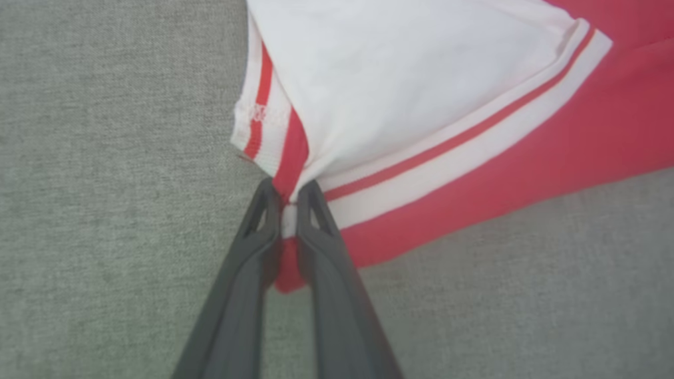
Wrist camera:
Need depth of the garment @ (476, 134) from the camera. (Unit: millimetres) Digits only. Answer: 131
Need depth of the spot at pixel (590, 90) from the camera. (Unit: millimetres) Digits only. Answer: 153
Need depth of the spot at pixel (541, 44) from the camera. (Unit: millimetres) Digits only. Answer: 135
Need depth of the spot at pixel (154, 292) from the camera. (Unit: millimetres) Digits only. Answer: 114
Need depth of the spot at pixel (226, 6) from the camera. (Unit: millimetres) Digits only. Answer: 138
